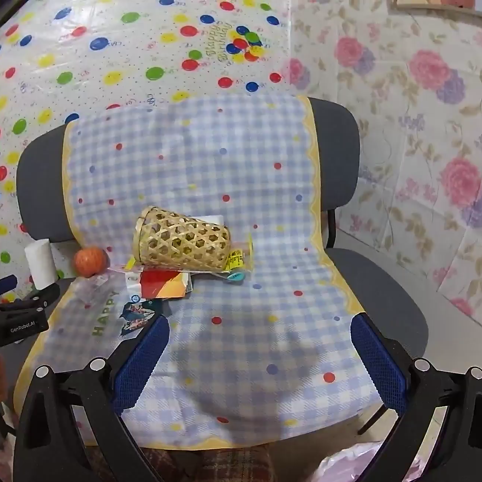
Query: Need the closer of the woven bamboo basket and the blue checked cloth to the camera.
Result: the blue checked cloth
Query: With the gripper opened to 140mm, will the woven bamboo basket fit between the fingers? (yes/no)
Result: yes
Query: Could you tell me how far apart the blue checked cloth at column 280, row 369 and the woven bamboo basket at column 171, row 240 really are? A rough figure will do.
Result: approximately 223mm
